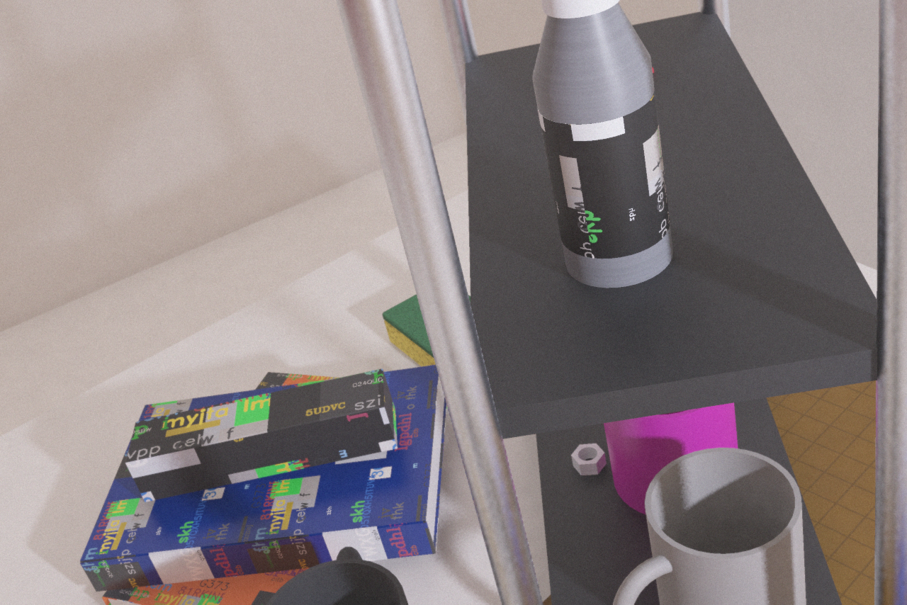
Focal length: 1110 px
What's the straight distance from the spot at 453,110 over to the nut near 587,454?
About 247.1 cm.
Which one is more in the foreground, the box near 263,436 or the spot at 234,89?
The box near 263,436.
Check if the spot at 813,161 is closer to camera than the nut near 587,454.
No.
